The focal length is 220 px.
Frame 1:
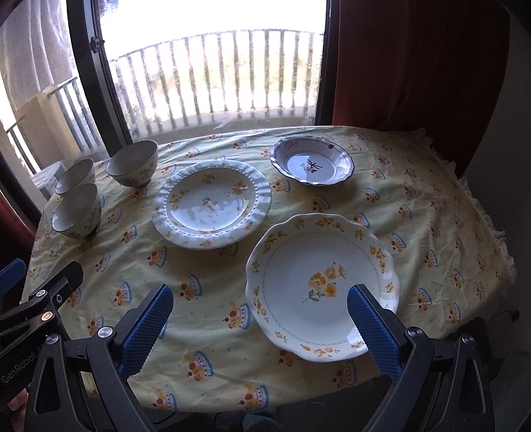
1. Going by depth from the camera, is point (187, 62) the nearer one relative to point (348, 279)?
Nope.
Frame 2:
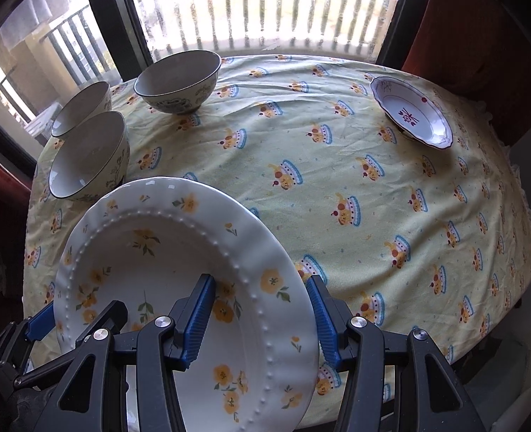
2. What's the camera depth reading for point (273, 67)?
~0.341 metres.
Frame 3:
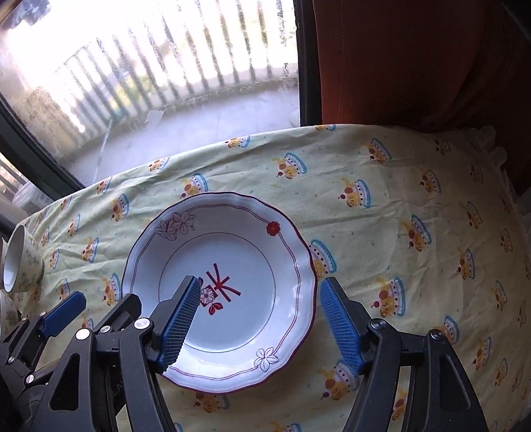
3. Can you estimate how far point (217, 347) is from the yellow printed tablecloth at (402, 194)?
~0.247 metres.
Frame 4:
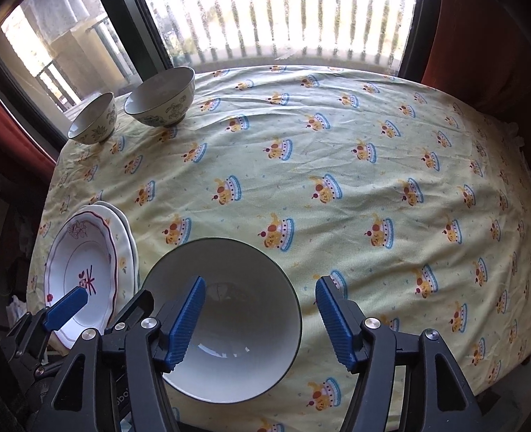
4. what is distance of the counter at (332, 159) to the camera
~0.264 metres.
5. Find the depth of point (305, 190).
~0.250 metres.
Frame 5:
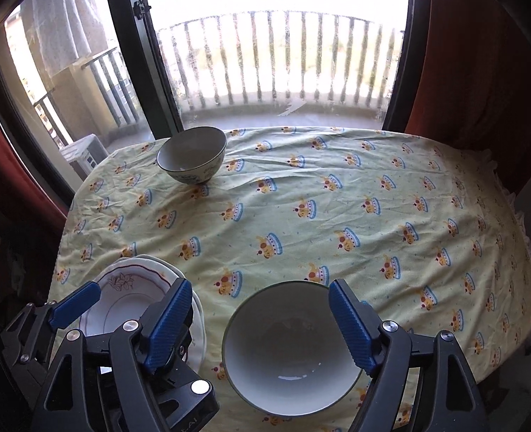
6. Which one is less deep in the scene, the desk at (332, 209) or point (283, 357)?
Point (283, 357).
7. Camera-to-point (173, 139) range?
~0.371 metres.
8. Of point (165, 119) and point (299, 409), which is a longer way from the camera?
Point (165, 119).
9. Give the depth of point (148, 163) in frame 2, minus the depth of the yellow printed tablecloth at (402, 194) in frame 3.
0.041 metres.
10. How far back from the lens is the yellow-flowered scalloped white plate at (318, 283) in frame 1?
~0.293 metres.
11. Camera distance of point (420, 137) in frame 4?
~0.272 metres.
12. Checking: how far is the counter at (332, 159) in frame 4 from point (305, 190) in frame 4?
~0.059 metres.
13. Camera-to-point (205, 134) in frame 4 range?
~0.302 metres.
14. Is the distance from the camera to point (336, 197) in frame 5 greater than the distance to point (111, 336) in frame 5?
Yep.
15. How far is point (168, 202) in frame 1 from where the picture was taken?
~0.356 metres.
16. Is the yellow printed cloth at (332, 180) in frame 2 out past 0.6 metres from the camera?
Nope.
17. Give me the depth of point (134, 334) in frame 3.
~0.063 metres.
